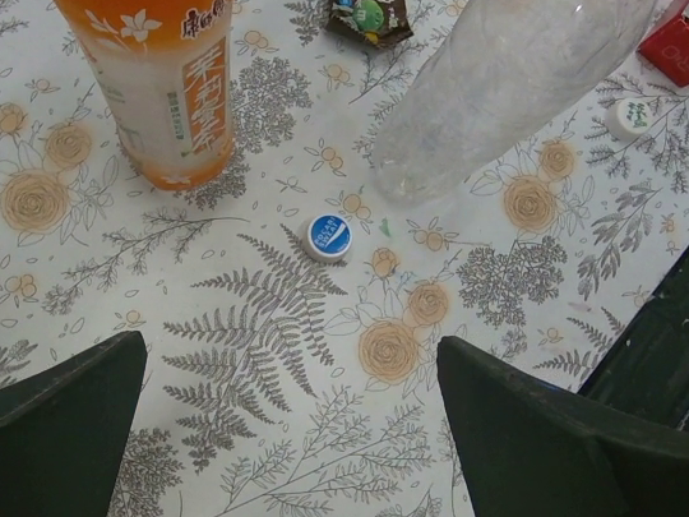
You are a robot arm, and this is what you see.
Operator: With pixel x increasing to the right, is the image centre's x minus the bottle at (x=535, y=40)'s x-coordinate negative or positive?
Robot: negative
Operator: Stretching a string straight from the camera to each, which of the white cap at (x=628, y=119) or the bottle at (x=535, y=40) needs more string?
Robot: the white cap
